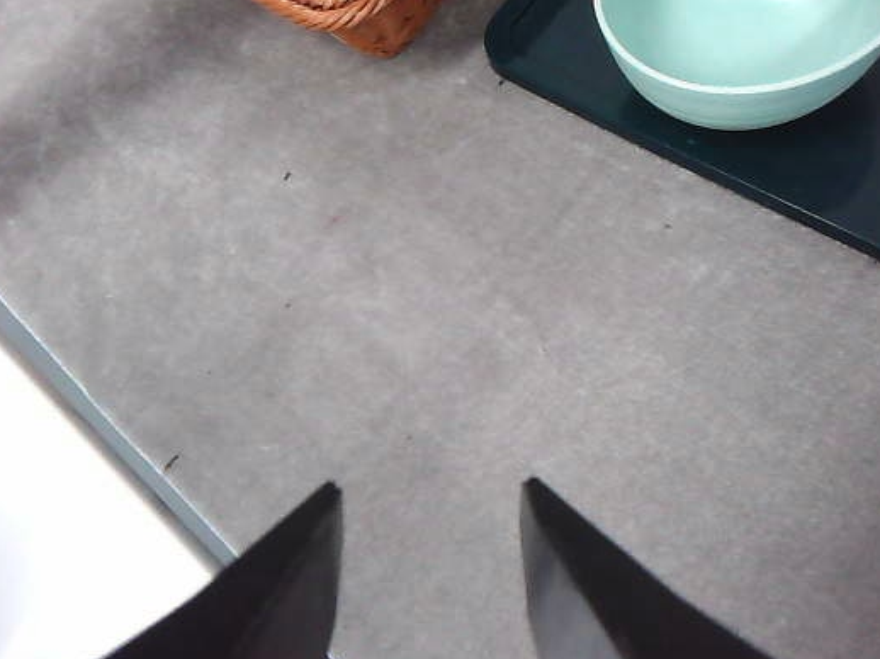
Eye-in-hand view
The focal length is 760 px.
**Suppose you trimmed away the left half of the picture. Would most of the black tray seen at (862, 170) remain?**
yes

**Does the black tray seen at (862, 170) come after or before the image centre in a right-to-left scan?**
before

